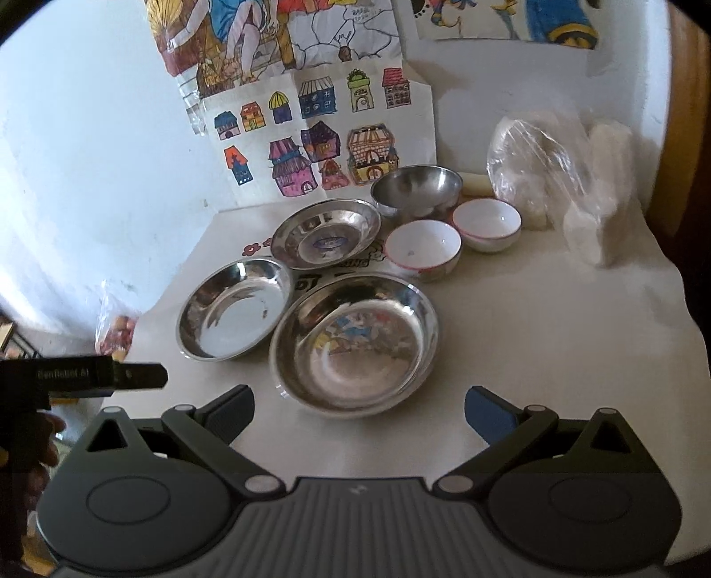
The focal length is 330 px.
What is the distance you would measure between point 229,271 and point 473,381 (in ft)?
1.14

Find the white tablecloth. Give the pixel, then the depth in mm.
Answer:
(533, 334), 293 mm

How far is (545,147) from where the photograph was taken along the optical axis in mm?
301

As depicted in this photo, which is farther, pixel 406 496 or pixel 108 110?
pixel 108 110

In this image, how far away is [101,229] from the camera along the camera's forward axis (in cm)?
73.0

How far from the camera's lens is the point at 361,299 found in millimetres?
357

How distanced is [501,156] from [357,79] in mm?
228

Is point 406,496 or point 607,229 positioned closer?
point 406,496

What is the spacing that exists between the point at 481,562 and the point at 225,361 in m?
0.37

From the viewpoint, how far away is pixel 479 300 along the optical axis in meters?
0.34

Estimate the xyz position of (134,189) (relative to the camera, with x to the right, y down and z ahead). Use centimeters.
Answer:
(-52.5, -27.6, 60.2)

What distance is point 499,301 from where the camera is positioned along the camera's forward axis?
0.33 meters

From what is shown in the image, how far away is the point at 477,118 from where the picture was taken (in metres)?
0.40

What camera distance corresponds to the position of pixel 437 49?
0.33m

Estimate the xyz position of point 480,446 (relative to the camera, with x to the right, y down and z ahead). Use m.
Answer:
(0.099, 0.113, 0.238)

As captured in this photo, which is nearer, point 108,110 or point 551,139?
point 551,139

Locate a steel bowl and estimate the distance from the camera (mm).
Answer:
(417, 189), 445 mm

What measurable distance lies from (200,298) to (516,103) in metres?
0.52

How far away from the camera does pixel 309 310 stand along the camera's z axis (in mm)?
354
